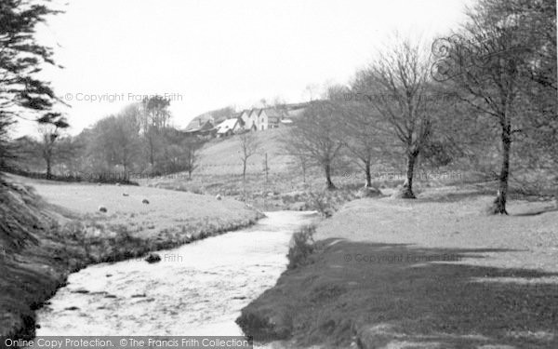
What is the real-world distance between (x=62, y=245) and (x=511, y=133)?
2637 centimetres

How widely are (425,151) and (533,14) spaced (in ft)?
90.2

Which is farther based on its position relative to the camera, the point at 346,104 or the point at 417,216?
the point at 346,104

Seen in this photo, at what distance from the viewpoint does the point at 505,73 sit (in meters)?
25.3

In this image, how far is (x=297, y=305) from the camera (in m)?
16.0

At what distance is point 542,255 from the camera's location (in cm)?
1753

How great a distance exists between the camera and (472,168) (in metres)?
29.2

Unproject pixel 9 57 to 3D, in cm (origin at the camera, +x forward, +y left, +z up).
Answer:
(2661, 1476, 642)

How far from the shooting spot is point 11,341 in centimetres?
1435

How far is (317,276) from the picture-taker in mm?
18578

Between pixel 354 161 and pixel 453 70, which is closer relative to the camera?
pixel 453 70

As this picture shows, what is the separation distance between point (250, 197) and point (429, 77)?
29.8 metres

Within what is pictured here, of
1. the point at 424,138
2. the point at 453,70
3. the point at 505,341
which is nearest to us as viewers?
the point at 505,341

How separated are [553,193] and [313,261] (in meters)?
11.0

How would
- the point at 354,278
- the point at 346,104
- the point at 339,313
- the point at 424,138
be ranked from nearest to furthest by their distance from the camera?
the point at 339,313, the point at 354,278, the point at 424,138, the point at 346,104

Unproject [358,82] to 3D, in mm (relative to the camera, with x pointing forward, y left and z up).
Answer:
(54375, -8906, 10312)

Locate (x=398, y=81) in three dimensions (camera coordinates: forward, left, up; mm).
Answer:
(46156, -11362, 8842)

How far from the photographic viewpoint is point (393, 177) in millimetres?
68062

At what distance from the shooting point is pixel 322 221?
38.3 m

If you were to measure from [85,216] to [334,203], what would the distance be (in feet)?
80.0

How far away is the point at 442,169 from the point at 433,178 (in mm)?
8612

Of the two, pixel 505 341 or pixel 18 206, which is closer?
pixel 505 341

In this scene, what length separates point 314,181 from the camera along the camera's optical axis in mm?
72562
